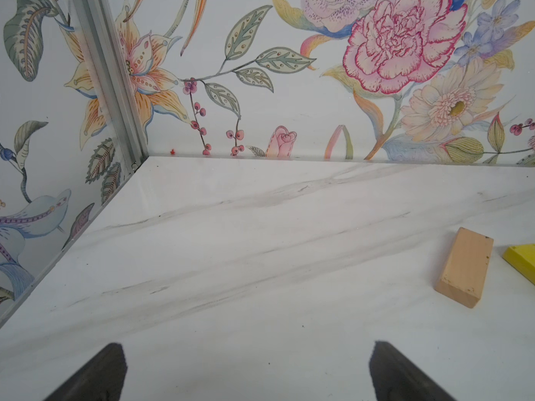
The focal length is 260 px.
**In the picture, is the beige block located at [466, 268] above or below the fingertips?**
Above.

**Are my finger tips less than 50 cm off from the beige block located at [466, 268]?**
Yes.

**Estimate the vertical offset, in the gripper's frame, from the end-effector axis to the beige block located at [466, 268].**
Down 5.9 cm.

